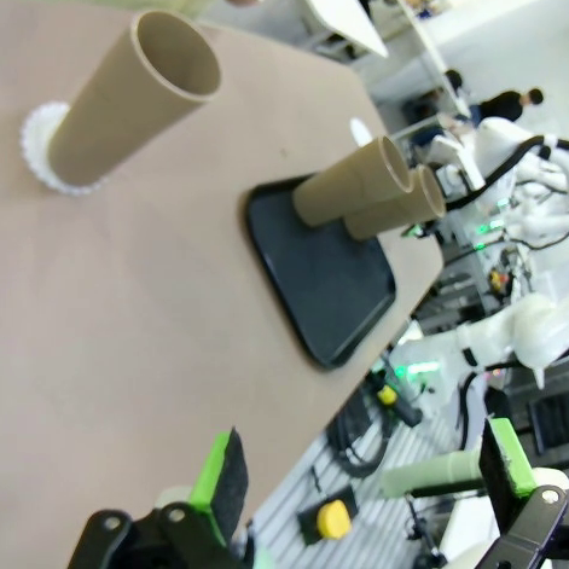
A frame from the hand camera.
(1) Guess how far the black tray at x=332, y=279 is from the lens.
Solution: 65.9 cm
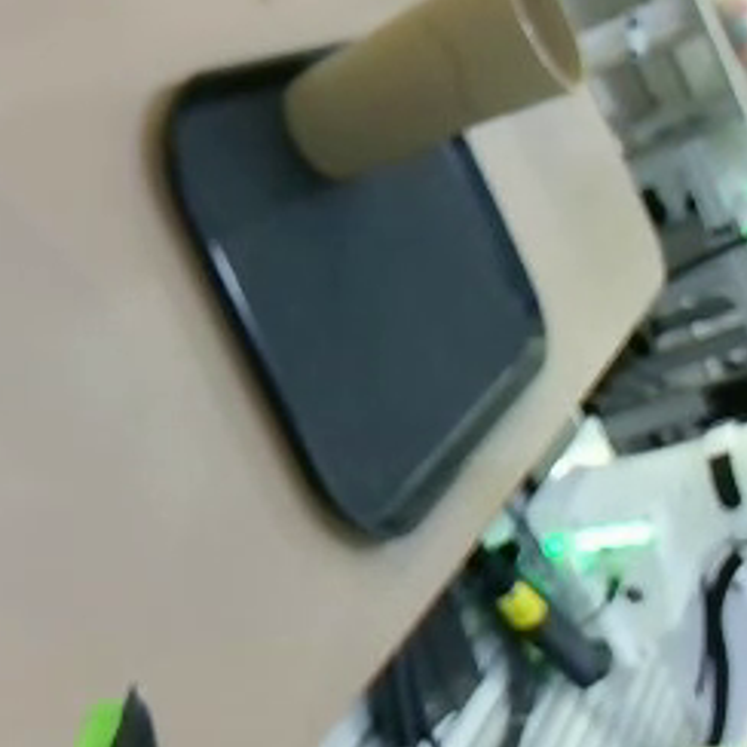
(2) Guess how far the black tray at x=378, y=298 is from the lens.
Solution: 65.8 cm
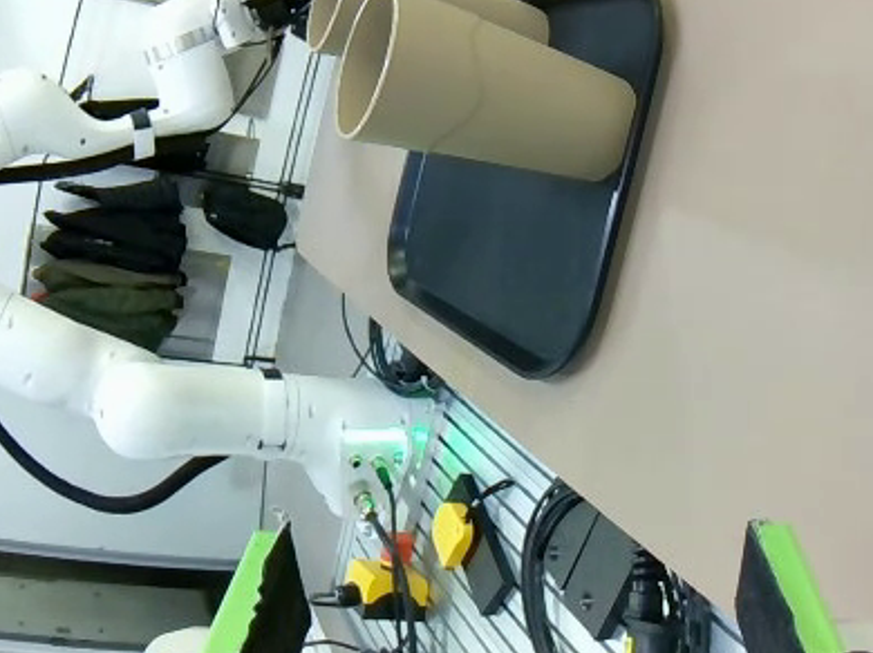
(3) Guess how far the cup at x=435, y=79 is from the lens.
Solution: 38.8 cm
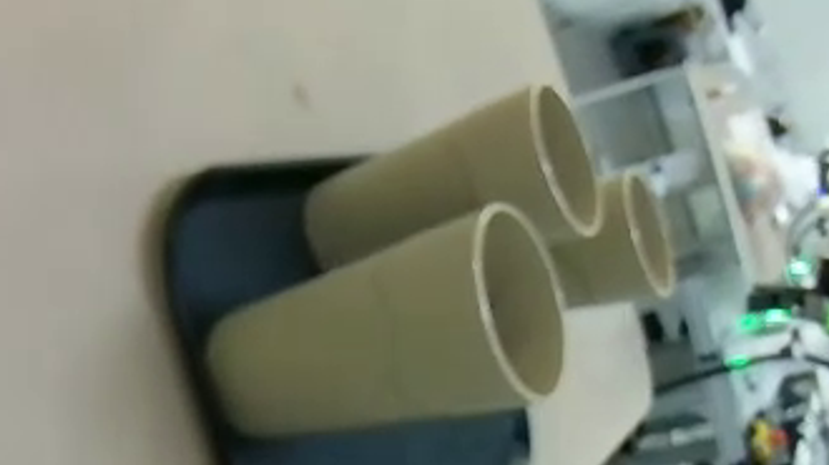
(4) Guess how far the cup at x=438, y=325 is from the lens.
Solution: 35.8 cm
